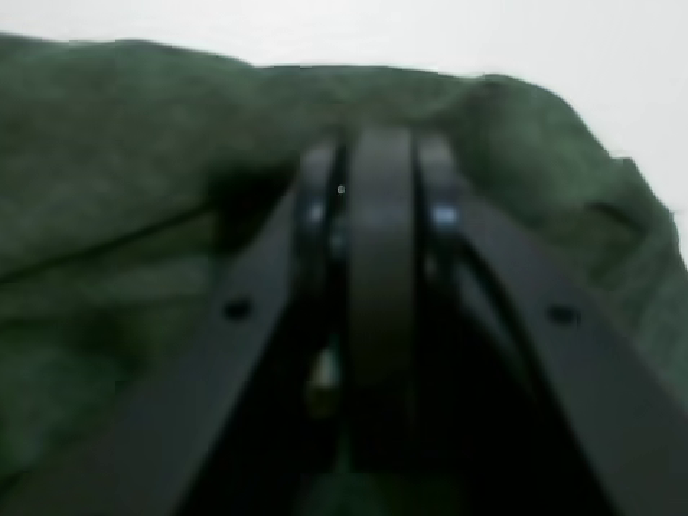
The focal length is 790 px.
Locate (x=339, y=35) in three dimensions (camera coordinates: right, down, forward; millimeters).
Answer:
(0, -33, 117)

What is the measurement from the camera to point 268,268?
90 mm

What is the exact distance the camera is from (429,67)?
11.9 cm

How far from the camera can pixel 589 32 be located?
0.12m

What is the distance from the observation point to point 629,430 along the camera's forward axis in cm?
6.5

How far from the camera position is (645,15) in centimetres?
11.9

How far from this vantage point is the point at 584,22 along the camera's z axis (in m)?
0.12

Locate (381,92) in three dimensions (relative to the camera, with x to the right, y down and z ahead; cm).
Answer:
(0.6, -2.4, 11.7)

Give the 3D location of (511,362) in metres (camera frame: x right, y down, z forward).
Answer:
(0.017, 0.011, 0.079)

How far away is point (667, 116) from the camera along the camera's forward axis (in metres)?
0.12

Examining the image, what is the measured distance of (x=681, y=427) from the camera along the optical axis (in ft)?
0.21

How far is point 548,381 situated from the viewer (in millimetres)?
71
